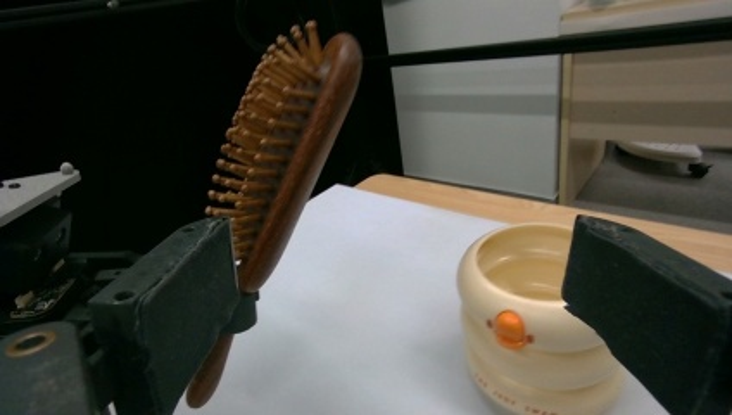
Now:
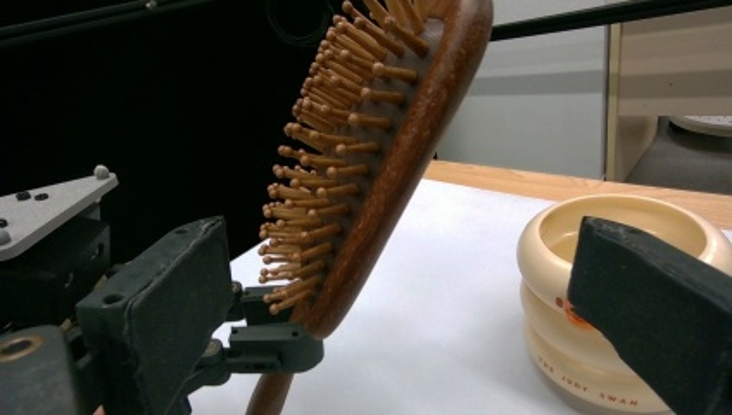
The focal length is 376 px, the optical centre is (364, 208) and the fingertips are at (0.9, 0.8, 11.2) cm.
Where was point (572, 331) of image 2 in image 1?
[503, 351]
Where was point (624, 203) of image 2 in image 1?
[553, 231]
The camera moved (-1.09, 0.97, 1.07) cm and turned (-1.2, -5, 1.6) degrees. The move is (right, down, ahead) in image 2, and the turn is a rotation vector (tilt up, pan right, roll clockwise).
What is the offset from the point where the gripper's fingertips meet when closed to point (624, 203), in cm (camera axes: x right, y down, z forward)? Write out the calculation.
Match in image 1: (553, 231)
Lens distortion: small
With the camera's turn undone = (553, 231) rotated by (1.2, 5, -1.6) degrees = (596, 218)
Disparity in x = 596 − 624 = -28 px
Pixels from centre = 596 − 364 = 232 px
Depth = (focal length × move right − pixels from centre × move ahead) / disparity = (376 × (-1.09) − 232 × 1.07) / (-28) = (-409.84 − 248.24) / (-28) = -658.08 / (-28) = 23.5 cm
Right of the camera ≈ 16.4 cm
Down from the camera ≈ -0.3 cm
Offset = (right, down, depth) − fingertips = (16.4, -0.3, 23.5) − (0.9, 0.8, 11.2) = (15.5, -1.1, 12.3) cm
Between the fingers? no
